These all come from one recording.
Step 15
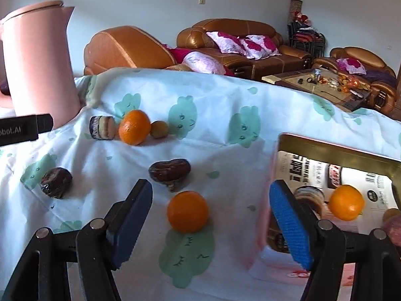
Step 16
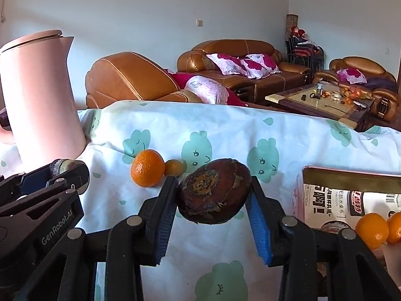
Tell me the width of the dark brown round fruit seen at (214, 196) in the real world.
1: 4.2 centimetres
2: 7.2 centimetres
1
